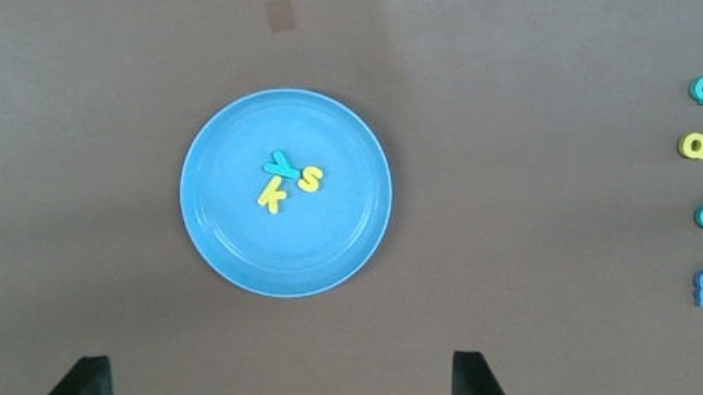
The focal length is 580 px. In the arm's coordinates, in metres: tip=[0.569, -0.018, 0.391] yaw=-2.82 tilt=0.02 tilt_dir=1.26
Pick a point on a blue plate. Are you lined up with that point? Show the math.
Blue plate: at (295, 245)
Going straight down, the gripper lands at: (316, 169)
Error right in the image ~ -0.022 m
Error up in the image ~ -0.075 m
Image right, in the arm's axes = (cos(yaw), sin(yaw)) = (cos(-2.82), sin(-2.82)) = (-0.949, -0.316)
Image up, in the arm's axes = (-sin(yaw), cos(yaw)) = (0.316, -0.949)
Move = error right * image right + error up * image up = -0.022 * (-0.949, -0.316) + (-0.075) * (0.316, -0.949) = (-0.003, 0.078) m
Goal = tip + move = (0.569, -0.018) + (-0.003, 0.078) = (0.566, 0.060) m
Distance to move = sqrt((-0.003)**2 + 0.078**2) = 0.078 m
Lined up (within 0.02 m)? 0.078 >= 0.02, so no
